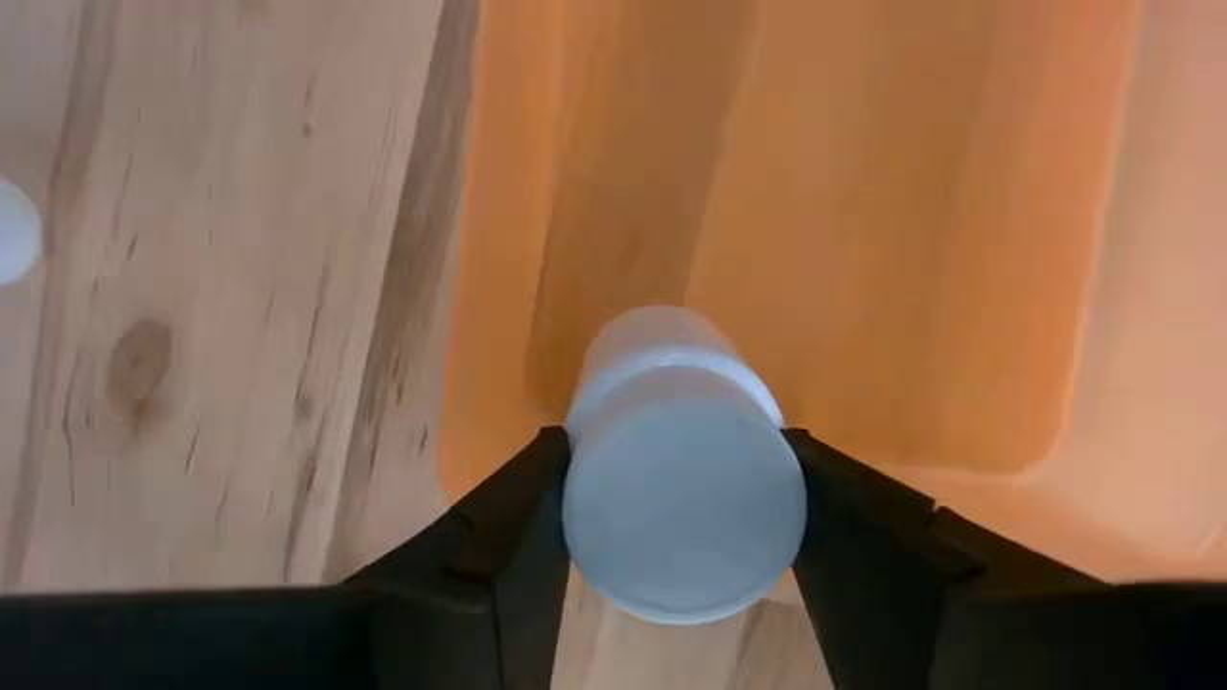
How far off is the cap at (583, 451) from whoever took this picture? around 9 centimeters
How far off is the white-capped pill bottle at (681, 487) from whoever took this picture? around 9 centimeters
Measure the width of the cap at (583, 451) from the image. around 3 centimeters
